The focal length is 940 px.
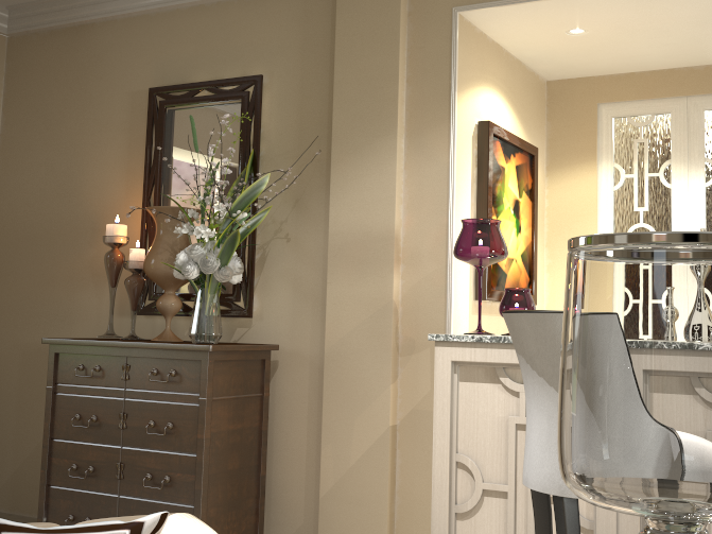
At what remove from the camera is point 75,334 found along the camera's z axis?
4.27 metres

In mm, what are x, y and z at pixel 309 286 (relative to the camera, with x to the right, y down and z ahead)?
(-181, 73, 3684)

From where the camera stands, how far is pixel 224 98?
391 cm

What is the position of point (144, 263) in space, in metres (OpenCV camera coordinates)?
(-0.83, -0.01, 3.72)

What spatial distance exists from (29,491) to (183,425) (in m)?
1.36

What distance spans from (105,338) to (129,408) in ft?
2.47

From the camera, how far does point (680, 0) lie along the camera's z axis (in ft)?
10.7

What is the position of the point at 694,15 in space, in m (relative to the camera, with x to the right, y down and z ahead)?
(1.25, -0.93, 3.40)

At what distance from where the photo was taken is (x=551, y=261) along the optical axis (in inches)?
170

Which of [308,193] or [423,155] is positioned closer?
[423,155]

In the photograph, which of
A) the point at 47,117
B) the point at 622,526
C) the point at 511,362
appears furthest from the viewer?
the point at 47,117

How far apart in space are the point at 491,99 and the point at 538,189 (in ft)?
2.18

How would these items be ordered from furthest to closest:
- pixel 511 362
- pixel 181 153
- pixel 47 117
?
1. pixel 47 117
2. pixel 181 153
3. pixel 511 362

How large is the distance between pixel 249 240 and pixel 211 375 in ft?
2.18

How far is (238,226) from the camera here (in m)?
3.46

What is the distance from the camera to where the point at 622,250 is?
0.96 meters

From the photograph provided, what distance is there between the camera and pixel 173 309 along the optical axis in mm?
3725

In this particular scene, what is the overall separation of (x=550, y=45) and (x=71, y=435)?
2449mm

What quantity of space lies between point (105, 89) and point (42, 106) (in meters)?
0.40

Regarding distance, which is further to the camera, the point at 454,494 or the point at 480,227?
the point at 480,227

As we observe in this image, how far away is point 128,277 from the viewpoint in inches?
151

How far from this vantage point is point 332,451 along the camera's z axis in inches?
138

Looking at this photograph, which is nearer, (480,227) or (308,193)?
(480,227)
